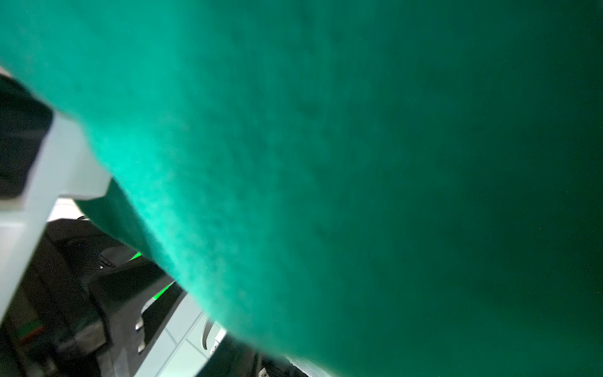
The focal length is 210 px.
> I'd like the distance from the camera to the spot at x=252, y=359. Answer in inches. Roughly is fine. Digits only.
3
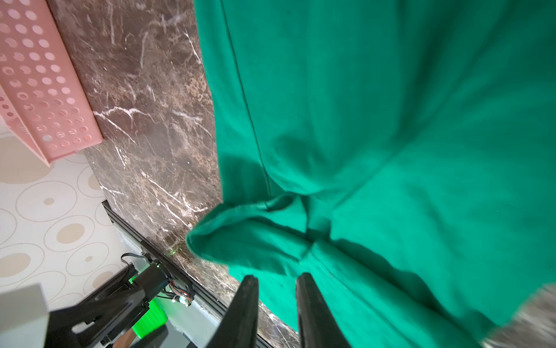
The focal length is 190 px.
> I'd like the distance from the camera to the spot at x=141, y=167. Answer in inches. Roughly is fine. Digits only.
13
